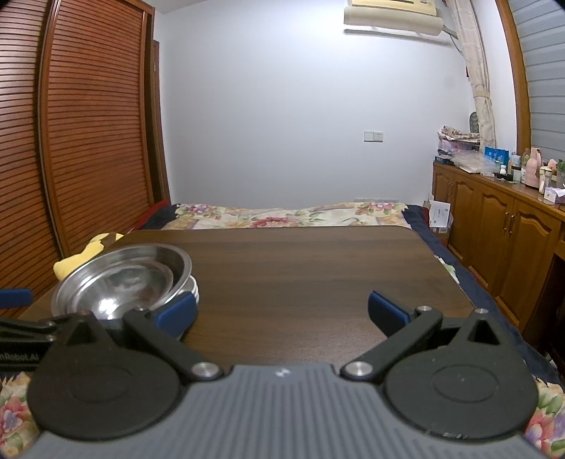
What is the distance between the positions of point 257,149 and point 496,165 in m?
1.97

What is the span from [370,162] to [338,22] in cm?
135.1

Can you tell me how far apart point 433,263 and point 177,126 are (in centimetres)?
248.3

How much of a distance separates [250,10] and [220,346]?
8.688 feet

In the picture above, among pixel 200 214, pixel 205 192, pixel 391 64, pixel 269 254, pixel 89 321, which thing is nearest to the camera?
pixel 89 321

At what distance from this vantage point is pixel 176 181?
2415mm

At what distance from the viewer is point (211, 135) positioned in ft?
7.29

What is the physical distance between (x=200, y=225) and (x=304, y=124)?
132.4cm

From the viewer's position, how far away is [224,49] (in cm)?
191.0

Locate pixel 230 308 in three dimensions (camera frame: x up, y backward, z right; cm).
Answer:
(-9.4, -30.4, -6.5)

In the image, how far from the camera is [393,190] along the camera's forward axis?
7.315 feet

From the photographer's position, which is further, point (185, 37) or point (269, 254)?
point (185, 37)

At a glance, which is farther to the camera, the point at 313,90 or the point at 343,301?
the point at 313,90

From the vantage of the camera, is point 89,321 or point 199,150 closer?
point 89,321

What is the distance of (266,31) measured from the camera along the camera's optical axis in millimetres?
1821

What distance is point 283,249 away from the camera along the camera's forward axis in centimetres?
45.8

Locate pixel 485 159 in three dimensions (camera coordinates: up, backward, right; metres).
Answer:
(0.551, -1.485, 1.528)

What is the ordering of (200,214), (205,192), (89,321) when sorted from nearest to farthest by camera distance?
(89,321), (200,214), (205,192)

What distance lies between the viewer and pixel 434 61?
67.68 inches

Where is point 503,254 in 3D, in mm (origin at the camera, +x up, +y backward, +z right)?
(-125, -1075, 1239)

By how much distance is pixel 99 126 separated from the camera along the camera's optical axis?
0.91 meters

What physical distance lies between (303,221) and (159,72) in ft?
7.03

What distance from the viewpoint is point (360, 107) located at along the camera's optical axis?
200.2cm
